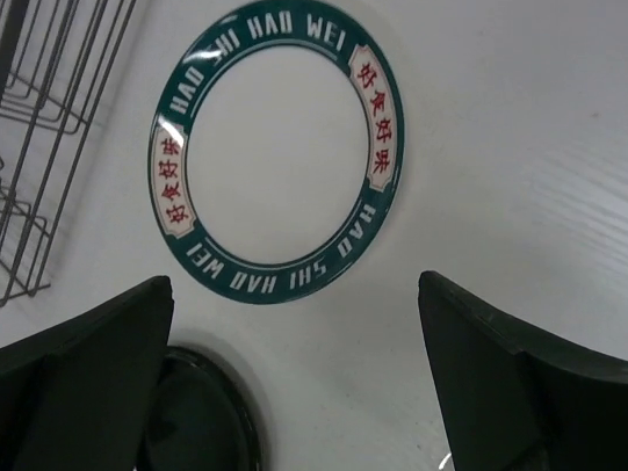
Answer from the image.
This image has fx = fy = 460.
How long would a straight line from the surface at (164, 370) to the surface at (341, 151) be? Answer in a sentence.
It comes to 20.9 centimetres.
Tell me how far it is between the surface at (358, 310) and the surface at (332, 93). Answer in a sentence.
I get 14.0 centimetres.
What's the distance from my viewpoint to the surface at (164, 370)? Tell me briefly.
Estimated at 34.5 centimetres.
